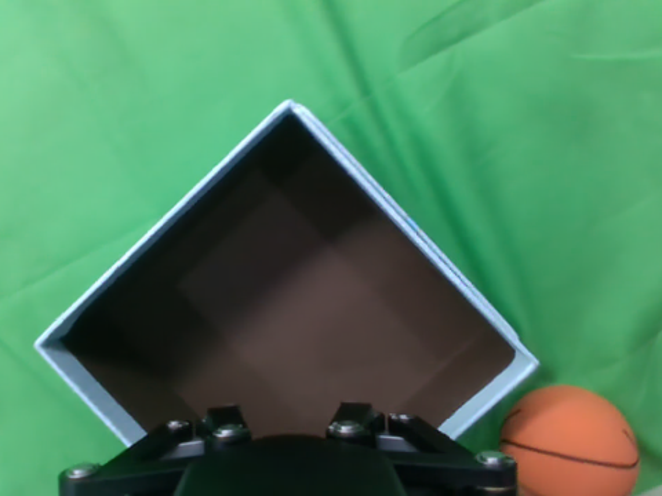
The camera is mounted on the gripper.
The straight-line distance between the surface at (546, 146) and the surface at (396, 251) is four inches.
In this image, the depth of the surface at (246, 400) is roughly thirteen inches.
The depth of the surface at (377, 277) is thirteen inches.
The camera depth at the surface at (546, 146) is thirteen inches.
